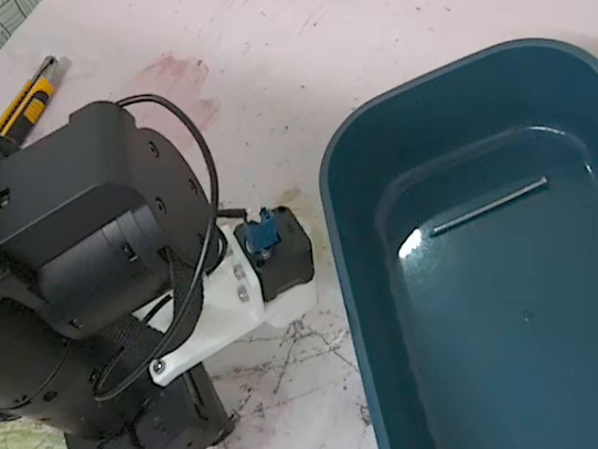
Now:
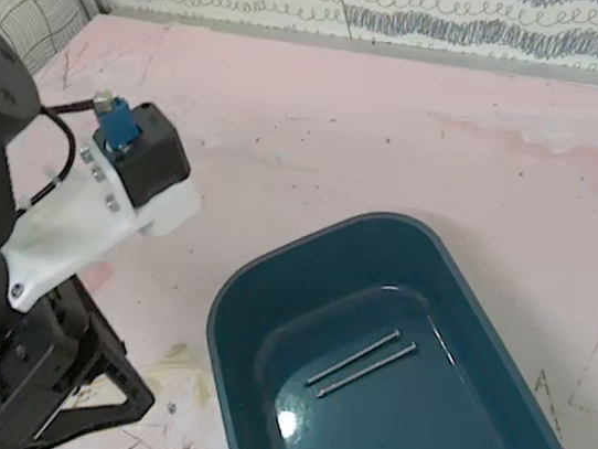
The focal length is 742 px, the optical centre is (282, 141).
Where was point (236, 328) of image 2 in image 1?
[353, 174]
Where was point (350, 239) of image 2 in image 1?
[491, 74]
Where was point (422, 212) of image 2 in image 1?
[581, 36]
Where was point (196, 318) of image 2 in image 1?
[309, 164]
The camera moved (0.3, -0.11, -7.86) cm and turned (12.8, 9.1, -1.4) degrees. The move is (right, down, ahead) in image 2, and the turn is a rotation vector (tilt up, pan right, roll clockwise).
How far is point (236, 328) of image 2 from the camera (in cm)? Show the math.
Match in image 1: (353, 174)
Lens distortion: small, but non-square pixels can throw off triangulation
Depth ≈ 50.9 cm
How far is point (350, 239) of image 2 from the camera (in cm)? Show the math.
Match in image 1: (491, 74)
Lens distortion: small, but non-square pixels can throw off triangulation
Depth ≈ 51.9 cm
